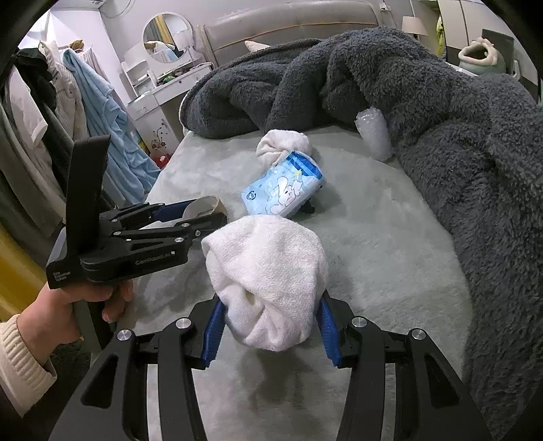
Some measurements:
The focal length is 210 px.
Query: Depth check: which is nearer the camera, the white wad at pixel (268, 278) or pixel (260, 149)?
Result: the white wad at pixel (268, 278)
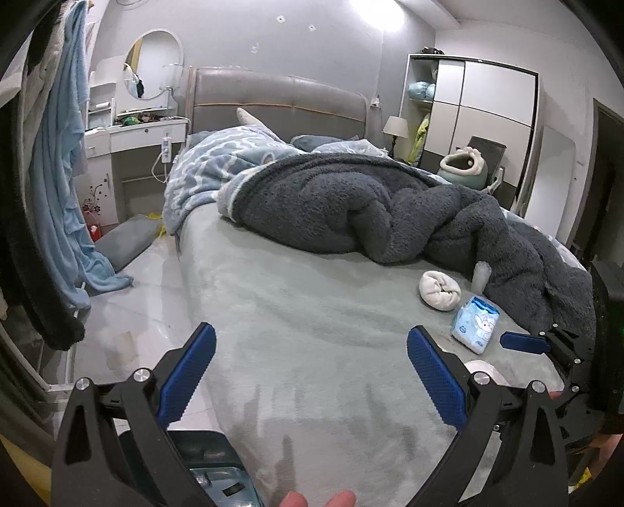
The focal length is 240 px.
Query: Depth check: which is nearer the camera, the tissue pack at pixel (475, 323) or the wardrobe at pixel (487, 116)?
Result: the tissue pack
